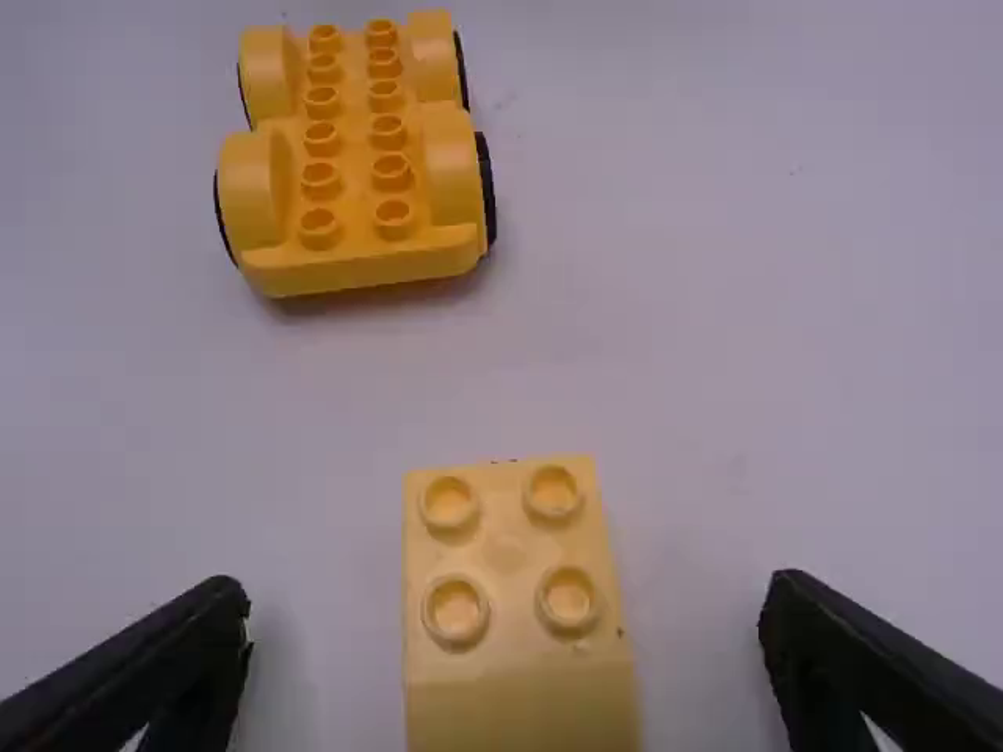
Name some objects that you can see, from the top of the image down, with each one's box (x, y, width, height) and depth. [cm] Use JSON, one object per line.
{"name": "yellow toy brick", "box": [215, 11, 280, 287], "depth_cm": 14.5}
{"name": "yellow toy brick", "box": [403, 456, 236, 296], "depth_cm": 8.7}

